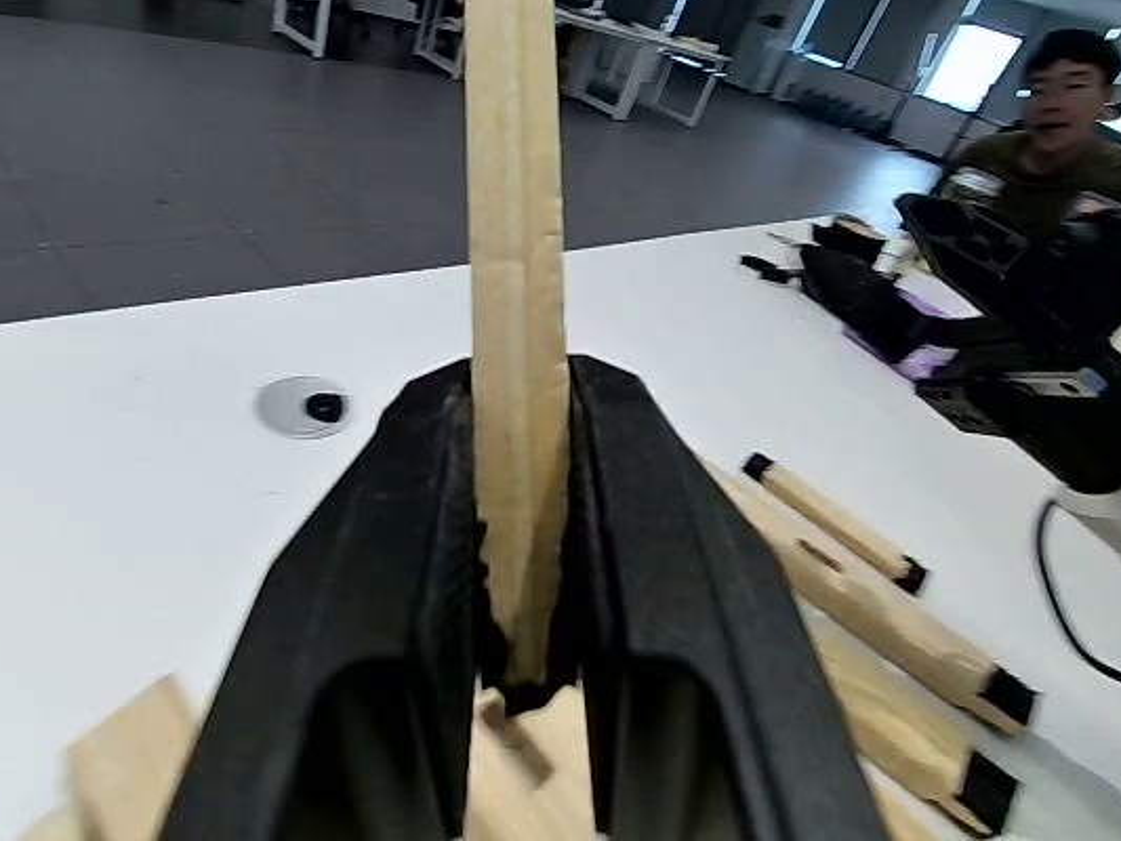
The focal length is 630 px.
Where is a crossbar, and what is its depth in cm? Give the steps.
Location: (514, 253)
Opposite edges: (470, 260), (562, 257)
Apparent size = √((562 − 470)² + (260 − 257)²) = 92 px
Physical size ≈ 1.1 cm
Depth = focal length × physical size / apparent size = 630 × 1.1 / 92 = 7.5 cm
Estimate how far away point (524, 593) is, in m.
0.069
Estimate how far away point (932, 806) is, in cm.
30.6
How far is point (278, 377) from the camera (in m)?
0.416
